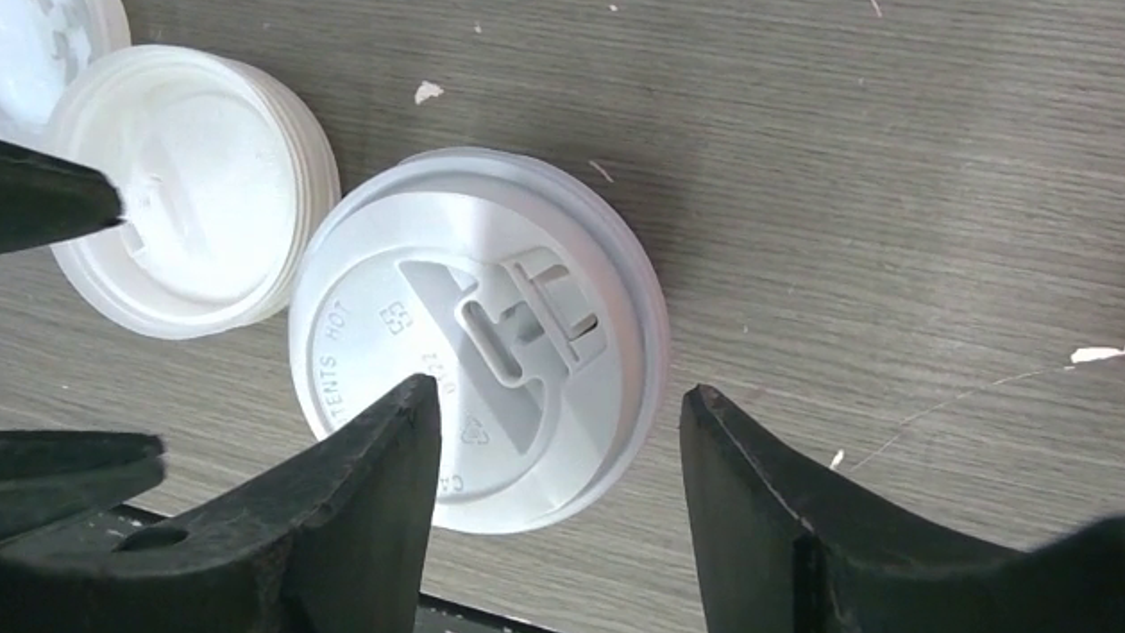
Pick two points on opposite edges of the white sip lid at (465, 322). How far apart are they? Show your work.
Physical span ≈ 8.5 cm
Edge pixels: (327, 220), (637, 450)
Span in the image = √((637 − 327)² + (450 − 220)²) = 386 px
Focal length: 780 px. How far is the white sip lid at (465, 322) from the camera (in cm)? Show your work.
Depth = focal length × physical span ÷ span in the image = 780 × 8.5 ÷ 386 = 17.2 cm
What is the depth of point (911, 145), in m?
0.233
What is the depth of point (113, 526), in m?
0.333
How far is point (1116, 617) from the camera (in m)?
0.036
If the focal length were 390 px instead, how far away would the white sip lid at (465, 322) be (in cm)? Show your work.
Depth = focal length × physical span ÷ span in the image = 390 × 8.5 ÷ 386 = 8.6 cm
